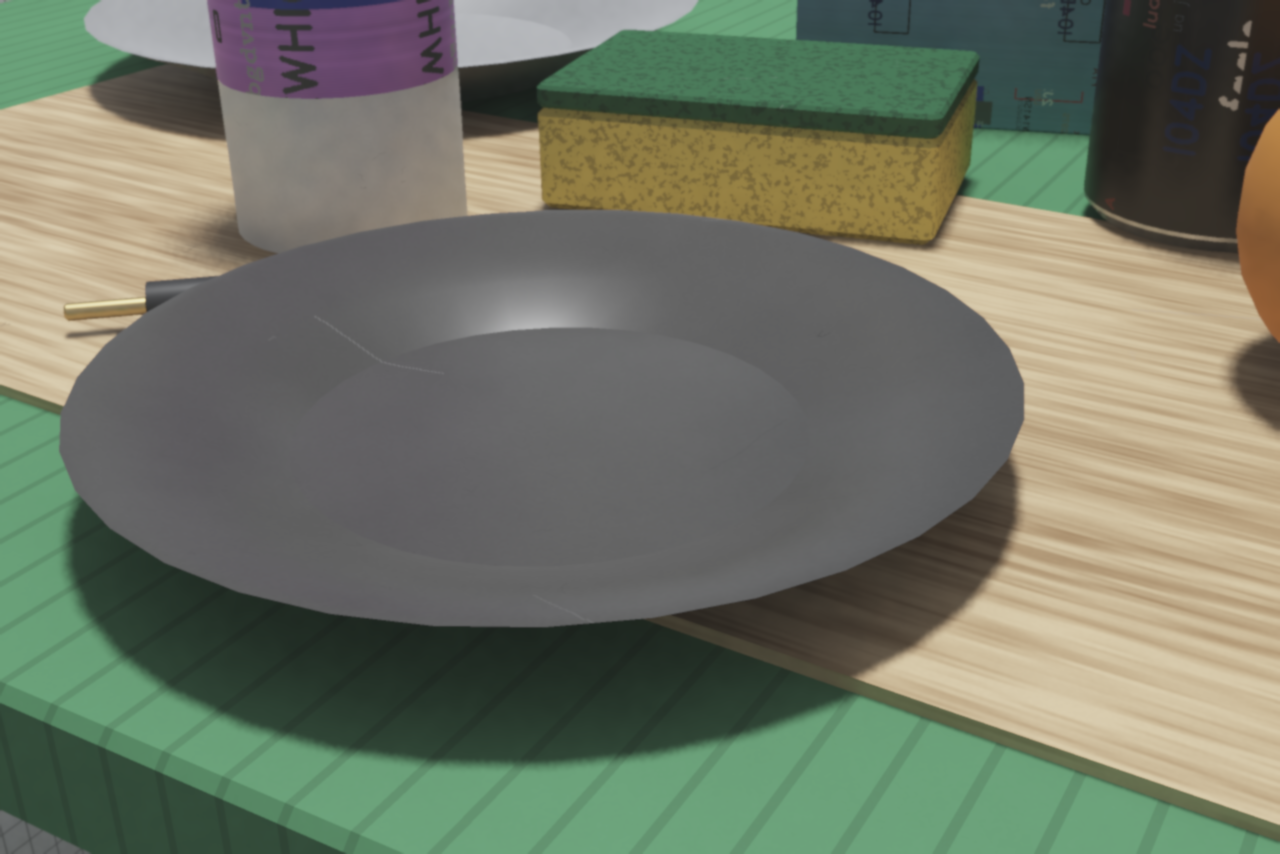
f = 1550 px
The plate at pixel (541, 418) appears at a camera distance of 29.4 cm.
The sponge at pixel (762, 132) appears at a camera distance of 38.6 cm.
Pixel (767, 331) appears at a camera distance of 32.0 cm.
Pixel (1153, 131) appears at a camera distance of 37.3 cm.
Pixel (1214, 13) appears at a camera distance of 35.3 cm.
